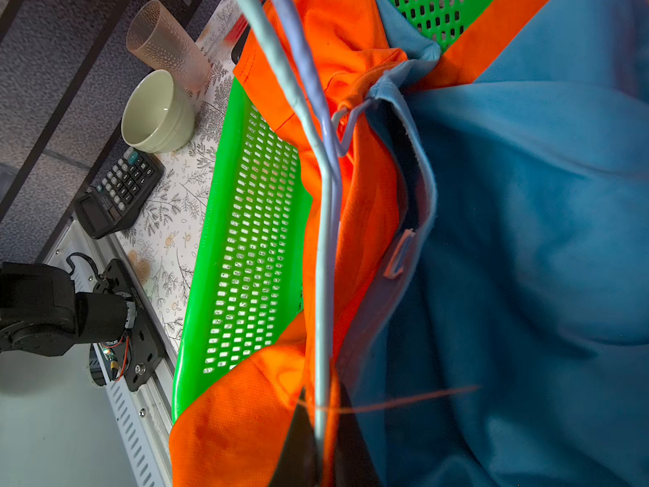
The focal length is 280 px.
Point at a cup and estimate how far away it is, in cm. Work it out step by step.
Position in the image: (159, 43)
Endpoints: (152, 67), (186, 32)
Span in pixels = sqrt((186 - 152)^2 + (67 - 32)^2) = 49 px
Actual span ≈ 6.9 cm
Distance from the camera = focal length * actual span / span in pixels = 280 * 6.9 / 49 = 39.4 cm
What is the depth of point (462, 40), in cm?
20.8
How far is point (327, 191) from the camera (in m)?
0.085
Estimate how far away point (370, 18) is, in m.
0.212
